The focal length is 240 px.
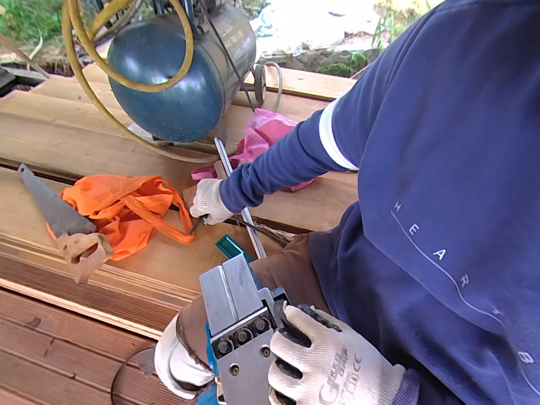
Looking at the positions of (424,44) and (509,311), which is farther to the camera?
(424,44)

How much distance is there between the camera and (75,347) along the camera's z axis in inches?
28.33

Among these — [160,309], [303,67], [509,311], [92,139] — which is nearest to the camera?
[509,311]

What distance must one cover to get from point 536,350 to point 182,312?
1.374 feet

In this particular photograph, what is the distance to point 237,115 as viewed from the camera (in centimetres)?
103.2

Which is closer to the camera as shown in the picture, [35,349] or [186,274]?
[186,274]

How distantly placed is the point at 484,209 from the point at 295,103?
3.331 ft

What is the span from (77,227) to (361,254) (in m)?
0.649

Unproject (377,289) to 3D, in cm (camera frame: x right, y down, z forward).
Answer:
(12.5, 10.1, 27.4)

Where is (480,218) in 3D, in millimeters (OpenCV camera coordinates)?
(159, 12, 178)

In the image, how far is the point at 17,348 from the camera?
2.359 feet

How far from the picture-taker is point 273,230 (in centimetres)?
61.1

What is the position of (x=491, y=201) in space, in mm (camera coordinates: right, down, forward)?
(160, 0, 170)

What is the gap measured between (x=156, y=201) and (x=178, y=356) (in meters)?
0.400

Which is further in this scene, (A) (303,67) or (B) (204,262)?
(A) (303,67)

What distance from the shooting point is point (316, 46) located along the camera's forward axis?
7.796 feet

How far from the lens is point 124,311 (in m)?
0.673

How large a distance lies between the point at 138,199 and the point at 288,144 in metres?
0.430

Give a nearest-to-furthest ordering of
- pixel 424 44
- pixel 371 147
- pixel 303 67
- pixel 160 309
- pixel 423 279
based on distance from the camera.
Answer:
pixel 424 44 < pixel 423 279 < pixel 371 147 < pixel 160 309 < pixel 303 67

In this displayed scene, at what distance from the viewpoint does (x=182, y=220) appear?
641mm

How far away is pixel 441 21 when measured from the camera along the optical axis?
0.186 m

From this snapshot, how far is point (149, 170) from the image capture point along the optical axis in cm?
74.6

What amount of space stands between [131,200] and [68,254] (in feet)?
0.593
